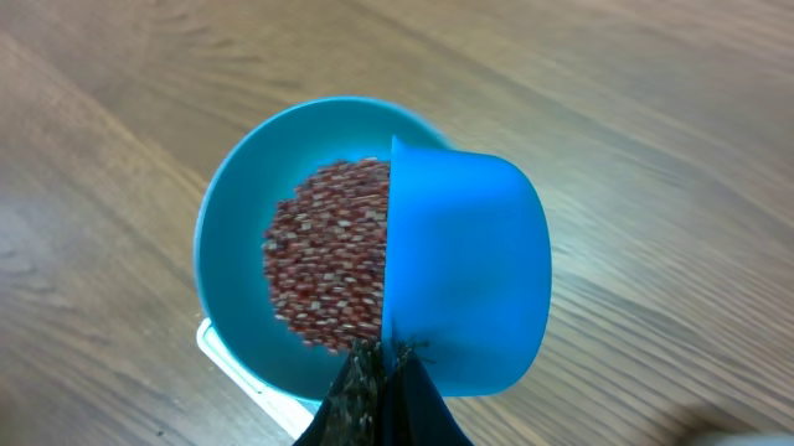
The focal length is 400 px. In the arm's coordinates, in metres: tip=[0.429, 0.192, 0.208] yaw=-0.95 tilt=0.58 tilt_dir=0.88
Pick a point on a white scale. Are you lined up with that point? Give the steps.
White scale: pixel (293, 413)
Spot straight below the gripper: (441, 303)
Error right in the picture ≈ -0.110 m
Error up in the picture ≈ -0.083 m
Picture right, in the arm's axes = (cos(yaw), sin(yaw)) = (cos(-0.95), sin(-0.95)) = (0.582, -0.813)
Picture up, in the arm's axes = (-sin(yaw), cos(yaw)) = (0.813, 0.582)
Move = error right * picture right + error up * picture up = -0.110 * (0.582, -0.813) + (-0.083) * (0.813, 0.582) = (-0.131, 0.041) m
Target = tip + move = (0.429, 0.192) + (-0.131, 0.041) = (0.298, 0.233) m
Length of the move = sqrt((-0.131)^2 + 0.041^2) = 0.137 m
Lined up (within 0.02 m)? 0.137 >= 0.02, so no
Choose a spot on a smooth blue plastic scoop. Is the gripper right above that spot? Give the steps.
Smooth blue plastic scoop: pixel (467, 292)
Spot straight below the gripper: (441, 303)
Error right in the picture ≈ 0.017 m
Error up in the picture ≈ 0.017 m
Picture right, in the arm's axes = (cos(yaw), sin(yaw)) = (cos(-0.95), sin(-0.95)) = (0.582, -0.813)
Picture up, in the arm's axes = (-sin(yaw), cos(yaw)) = (0.813, 0.582)
Move = error right * picture right + error up * picture up = 0.017 * (0.582, -0.813) + 0.017 * (0.813, 0.582) = (0.024, -0.004) m
Target = tip + move = (0.429, 0.192) + (0.024, -0.004) = (0.453, 0.188) m
Length of the move = sqrt(0.024^2 + (-0.004)^2) = 0.024 m
Lined up (within 0.02 m)? 0.024 >= 0.02, so no
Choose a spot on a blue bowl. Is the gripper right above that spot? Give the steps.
Blue bowl: pixel (331, 129)
Spot straight below the gripper: (441, 303)
Error right in the picture ≈ -0.065 m
Error up in the picture ≈ 0.113 m
Picture right, in the arm's axes = (cos(yaw), sin(yaw)) = (cos(-0.95), sin(-0.95)) = (0.582, -0.813)
Picture up, in the arm's axes = (-sin(yaw), cos(yaw)) = (0.813, 0.582)
Move = error right * picture right + error up * picture up = -0.065 * (0.582, -0.813) + 0.113 * (0.813, 0.582) = (0.054, 0.119) m
Target = tip + move = (0.429, 0.192) + (0.054, 0.119) = (0.483, 0.311) m
Length of the move = sqrt(0.054^2 + 0.119^2) = 0.131 m
Lined up (within 0.02 m)? 0.131 >= 0.02, so no
